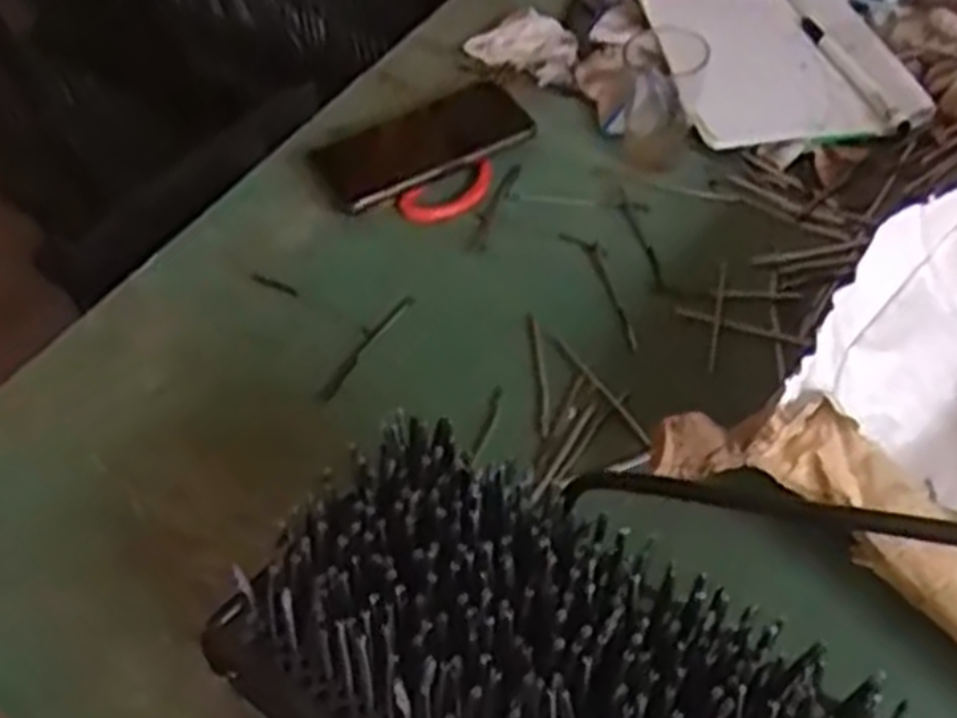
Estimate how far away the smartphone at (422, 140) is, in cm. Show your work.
Edges: (321, 187), (520, 107)
Actual size across the view ≈ 15.8 cm
Apparent size = √((520 − 321)² + (187 − 107)²) = 214 px
Focal length ≈ 990 px
Depth = focal length × actual size ÷ apparent size = 990 × 15.8 ÷ 214 = 73.1 cm
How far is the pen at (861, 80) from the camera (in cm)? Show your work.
Edges: (801, 14), (903, 130)
Actual size across the view ≈ 11.8 cm
Apparent size = √((903 − 801)² + (130 − 14)²) = 154 px
Depth = focal length × actual size ÷ apparent size = 990 × 11.8 ÷ 154 = 75.9 cm
